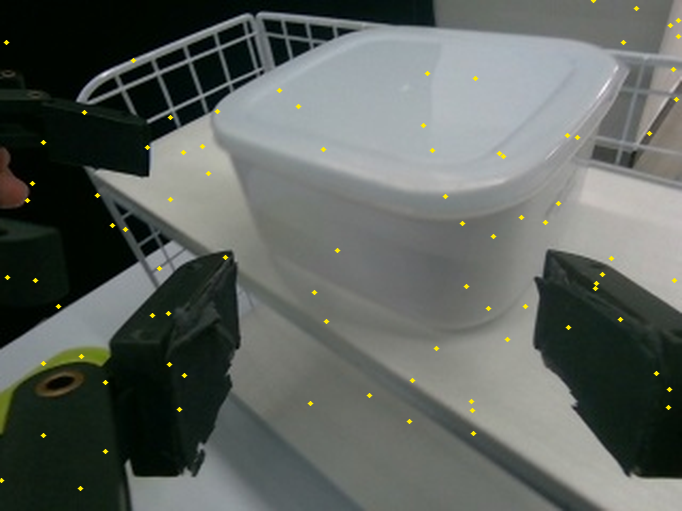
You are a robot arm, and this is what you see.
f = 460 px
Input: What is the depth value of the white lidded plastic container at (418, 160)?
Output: 4.9 inches.
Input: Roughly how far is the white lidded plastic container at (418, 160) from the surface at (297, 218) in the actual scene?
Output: 2.3 inches.
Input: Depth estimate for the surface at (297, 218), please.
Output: 6.6 inches.
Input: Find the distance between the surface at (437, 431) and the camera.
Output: 12.8 inches.
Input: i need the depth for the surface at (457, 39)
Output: 7.9 inches.
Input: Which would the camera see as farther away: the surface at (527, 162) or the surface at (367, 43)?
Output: The surface at (367, 43).
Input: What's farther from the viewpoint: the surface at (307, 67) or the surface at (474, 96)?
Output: The surface at (307, 67).
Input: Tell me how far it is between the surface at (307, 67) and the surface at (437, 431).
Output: 10.0 inches.
